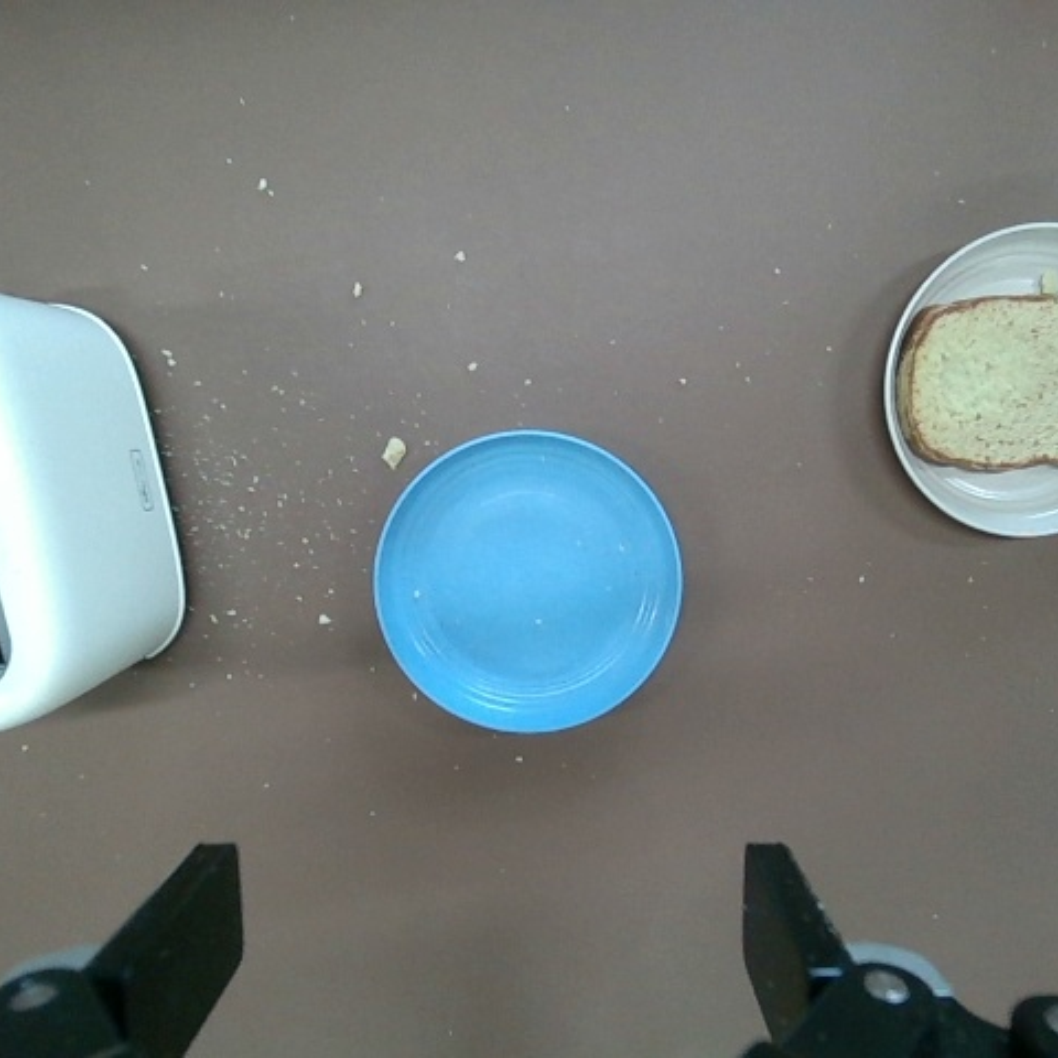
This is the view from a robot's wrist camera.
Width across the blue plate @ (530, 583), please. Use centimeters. about 19.7 cm
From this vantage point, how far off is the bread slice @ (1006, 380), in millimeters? about 542 mm
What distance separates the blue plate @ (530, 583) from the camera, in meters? about 0.569 m
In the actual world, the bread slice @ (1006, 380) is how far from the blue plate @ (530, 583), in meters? about 0.332 m
